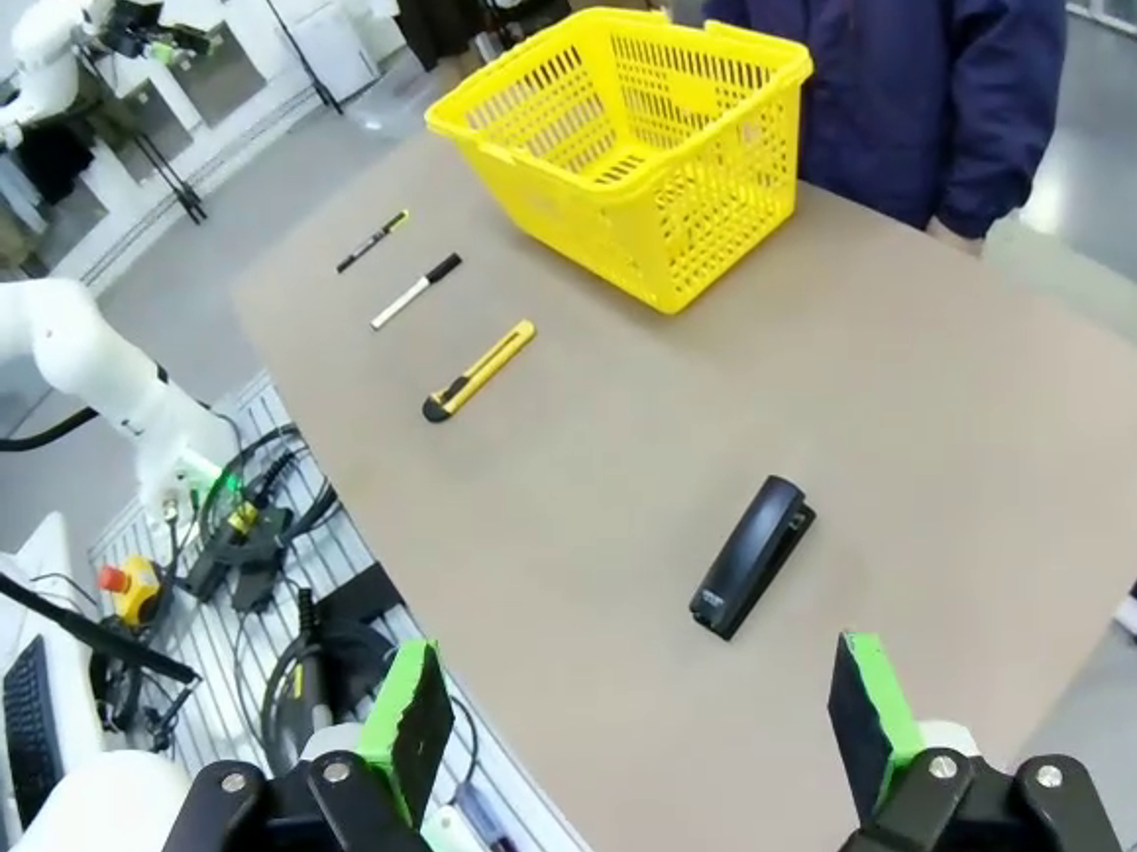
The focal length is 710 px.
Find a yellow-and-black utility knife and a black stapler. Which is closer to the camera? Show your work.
Yellow-and-black utility knife: at (482, 368), depth ≈ 71.5 cm
Black stapler: at (751, 556), depth ≈ 48.0 cm
Comparison: 48.0 < 71.5
Closer to the camera: black stapler
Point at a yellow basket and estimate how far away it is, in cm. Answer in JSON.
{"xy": [592, 136], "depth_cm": 84.3}
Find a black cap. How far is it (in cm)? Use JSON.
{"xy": [448, 266], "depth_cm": 84.4}
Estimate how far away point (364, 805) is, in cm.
8.3
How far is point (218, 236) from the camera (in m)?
3.39
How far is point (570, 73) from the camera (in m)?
0.78
